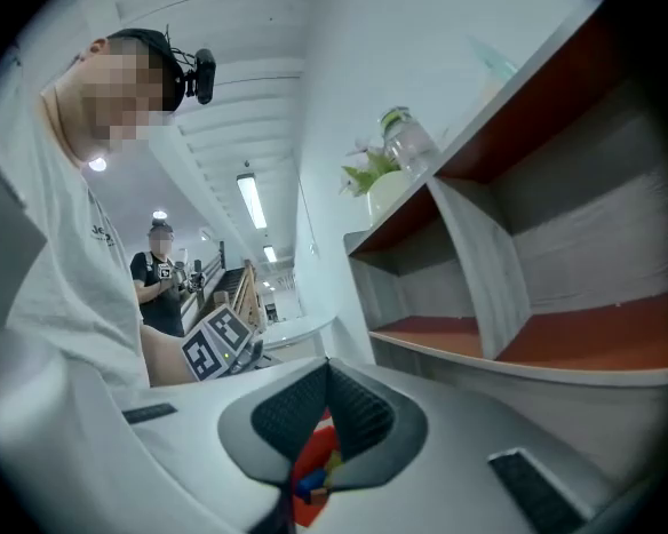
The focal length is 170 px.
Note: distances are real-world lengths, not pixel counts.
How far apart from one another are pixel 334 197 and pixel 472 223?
0.805m

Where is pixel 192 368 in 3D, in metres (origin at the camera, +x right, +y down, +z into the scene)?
(-0.174, 0.126, 0.159)

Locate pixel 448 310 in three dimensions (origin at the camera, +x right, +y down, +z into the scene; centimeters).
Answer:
(23.5, 8.9, 31.1)

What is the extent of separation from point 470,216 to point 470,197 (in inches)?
1.29

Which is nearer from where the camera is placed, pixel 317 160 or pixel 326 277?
pixel 317 160

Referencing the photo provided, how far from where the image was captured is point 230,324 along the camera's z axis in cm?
20.5

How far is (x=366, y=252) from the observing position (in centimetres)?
45.2

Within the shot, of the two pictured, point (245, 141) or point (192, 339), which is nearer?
point (192, 339)

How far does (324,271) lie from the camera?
140.5cm

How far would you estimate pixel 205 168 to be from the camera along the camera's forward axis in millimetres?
1555

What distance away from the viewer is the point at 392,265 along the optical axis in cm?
46.2

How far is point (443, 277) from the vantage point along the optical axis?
0.318 metres

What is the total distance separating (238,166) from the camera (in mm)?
1725

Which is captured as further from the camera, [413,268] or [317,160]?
[317,160]

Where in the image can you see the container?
(313, 469)

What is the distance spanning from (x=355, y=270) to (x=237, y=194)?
2.491 metres

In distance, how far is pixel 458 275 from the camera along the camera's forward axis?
0.924ft

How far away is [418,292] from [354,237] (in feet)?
0.714
